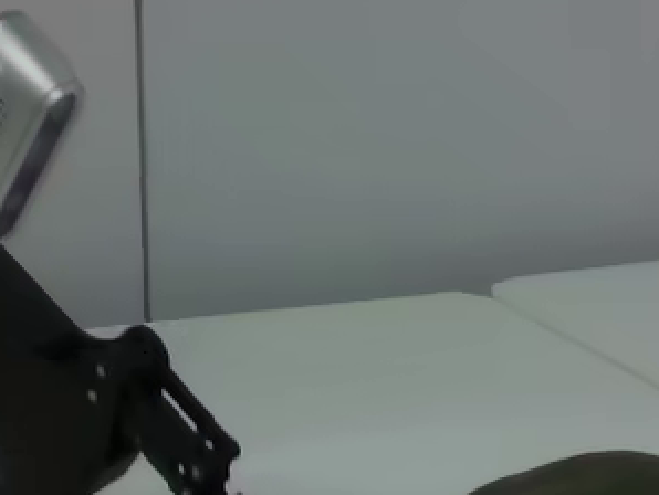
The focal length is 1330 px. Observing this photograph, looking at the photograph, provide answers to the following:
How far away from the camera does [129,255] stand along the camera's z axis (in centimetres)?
83.6

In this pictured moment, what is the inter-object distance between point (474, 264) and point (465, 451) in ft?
1.086

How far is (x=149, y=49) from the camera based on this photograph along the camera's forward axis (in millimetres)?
804

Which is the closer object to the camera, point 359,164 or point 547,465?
point 547,465

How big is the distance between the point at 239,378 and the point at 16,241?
0.200m

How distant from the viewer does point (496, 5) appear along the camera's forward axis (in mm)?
872

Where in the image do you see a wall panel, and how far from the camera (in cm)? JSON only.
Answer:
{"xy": [419, 16], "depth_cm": 85.6}

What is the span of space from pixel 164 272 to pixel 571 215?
0.952 ft

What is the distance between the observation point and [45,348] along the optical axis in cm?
41.5

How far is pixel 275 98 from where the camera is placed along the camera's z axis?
839 mm

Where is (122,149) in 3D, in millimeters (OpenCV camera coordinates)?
(-126, -60, 815)

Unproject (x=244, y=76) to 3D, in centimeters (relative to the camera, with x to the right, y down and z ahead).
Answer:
(-5.3, -10.6, 82.8)

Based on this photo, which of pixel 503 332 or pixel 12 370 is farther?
pixel 503 332

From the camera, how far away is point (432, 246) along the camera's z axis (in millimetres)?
907

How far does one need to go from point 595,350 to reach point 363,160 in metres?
0.213

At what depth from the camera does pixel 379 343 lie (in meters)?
0.749

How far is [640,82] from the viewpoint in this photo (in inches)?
36.45

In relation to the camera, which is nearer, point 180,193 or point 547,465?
point 547,465
